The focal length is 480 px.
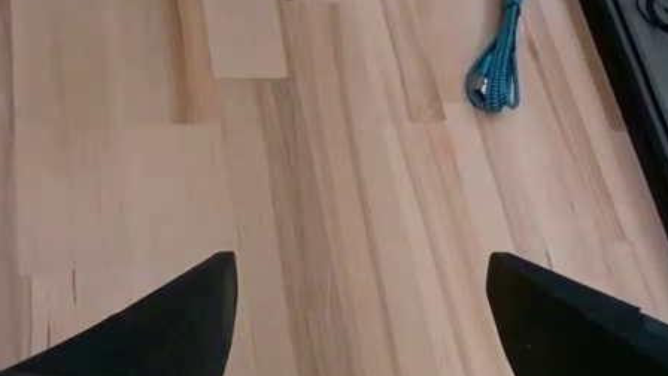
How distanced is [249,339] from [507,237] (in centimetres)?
16.3

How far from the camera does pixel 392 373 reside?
242 millimetres

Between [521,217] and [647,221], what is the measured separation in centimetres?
11.0

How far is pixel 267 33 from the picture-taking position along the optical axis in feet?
0.90

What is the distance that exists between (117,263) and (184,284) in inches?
5.76

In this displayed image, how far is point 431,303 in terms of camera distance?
10.25 inches

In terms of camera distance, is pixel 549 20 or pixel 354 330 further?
pixel 549 20

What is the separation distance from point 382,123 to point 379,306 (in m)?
0.10

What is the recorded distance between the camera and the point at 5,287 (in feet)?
0.64

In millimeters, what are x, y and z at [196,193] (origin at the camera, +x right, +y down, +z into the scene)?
(-67, 3, 234)

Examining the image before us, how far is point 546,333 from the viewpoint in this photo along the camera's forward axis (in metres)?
0.09

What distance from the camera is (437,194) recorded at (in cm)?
28.2

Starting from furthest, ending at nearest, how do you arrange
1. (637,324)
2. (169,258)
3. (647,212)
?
(647,212) > (169,258) > (637,324)

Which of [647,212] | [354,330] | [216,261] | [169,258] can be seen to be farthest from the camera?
[647,212]

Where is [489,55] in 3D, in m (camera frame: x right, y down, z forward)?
(0.103, -0.087, 0.320)

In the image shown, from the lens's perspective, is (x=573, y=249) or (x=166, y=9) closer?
(x=166, y=9)

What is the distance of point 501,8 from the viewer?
348 millimetres

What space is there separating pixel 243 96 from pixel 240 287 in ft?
0.33

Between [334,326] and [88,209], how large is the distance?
0.13 m

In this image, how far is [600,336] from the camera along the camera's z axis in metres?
0.07

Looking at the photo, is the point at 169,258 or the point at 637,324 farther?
the point at 169,258

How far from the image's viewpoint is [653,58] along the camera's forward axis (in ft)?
5.78

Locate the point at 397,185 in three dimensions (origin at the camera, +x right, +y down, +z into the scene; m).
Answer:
(0.036, -0.001, 0.274)
